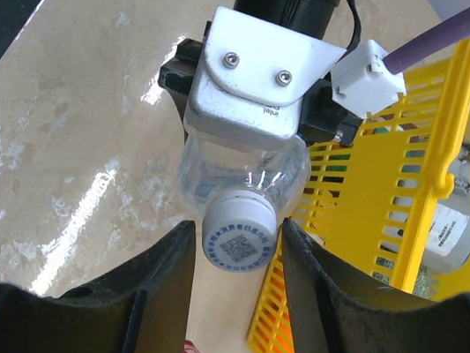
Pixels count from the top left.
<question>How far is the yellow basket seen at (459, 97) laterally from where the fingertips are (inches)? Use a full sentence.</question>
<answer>The side offset from the fingertips to the yellow basket seen at (459, 97) works out to 7.7in to the right.</answer>
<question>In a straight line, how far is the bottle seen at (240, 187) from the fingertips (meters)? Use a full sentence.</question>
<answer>From the fingertips, the distance to the bottle seen at (240, 187) comes to 0.019m.</answer>
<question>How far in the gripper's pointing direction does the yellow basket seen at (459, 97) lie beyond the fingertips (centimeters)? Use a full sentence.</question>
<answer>Along where the gripper points, the separation between its tips and the yellow basket seen at (459, 97) is 17.2cm.</answer>
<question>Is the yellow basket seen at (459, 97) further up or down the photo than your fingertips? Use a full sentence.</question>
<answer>The yellow basket seen at (459, 97) is further up in the photo.</answer>
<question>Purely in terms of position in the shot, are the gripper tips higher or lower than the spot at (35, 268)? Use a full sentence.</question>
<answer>The gripper tips are higher in the shot.</answer>
